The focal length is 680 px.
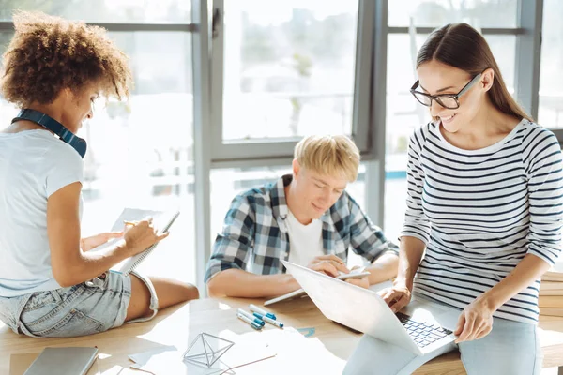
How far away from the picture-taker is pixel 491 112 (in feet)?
5.67

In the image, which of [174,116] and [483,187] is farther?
[174,116]

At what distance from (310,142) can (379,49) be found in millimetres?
1286

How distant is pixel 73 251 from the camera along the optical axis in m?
1.60

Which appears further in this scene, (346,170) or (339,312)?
(346,170)

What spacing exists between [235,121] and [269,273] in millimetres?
1144

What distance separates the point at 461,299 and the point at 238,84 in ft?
5.74

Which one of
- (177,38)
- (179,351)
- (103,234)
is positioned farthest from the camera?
(177,38)

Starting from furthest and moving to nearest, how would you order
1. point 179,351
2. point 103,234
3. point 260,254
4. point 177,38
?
point 177,38 → point 260,254 → point 103,234 → point 179,351

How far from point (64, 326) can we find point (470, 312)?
3.22ft

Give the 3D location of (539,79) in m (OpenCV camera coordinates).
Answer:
(1.37, -0.57, 3.61)

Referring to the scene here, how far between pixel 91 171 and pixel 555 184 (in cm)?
215

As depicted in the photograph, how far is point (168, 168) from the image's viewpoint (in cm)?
324

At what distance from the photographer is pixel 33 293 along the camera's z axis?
1692mm

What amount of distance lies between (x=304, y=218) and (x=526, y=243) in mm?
802

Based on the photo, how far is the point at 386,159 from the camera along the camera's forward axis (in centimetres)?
349

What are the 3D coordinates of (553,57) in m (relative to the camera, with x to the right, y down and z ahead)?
(1.48, -0.71, 3.71)

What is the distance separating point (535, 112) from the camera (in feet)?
12.0

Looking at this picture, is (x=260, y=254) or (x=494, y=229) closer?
(x=494, y=229)

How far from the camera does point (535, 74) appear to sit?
142 inches

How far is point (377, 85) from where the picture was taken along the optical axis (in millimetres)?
3346

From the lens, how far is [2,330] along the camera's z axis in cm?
177

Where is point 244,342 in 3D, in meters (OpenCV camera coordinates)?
(-0.09, 0.37, 1.64)
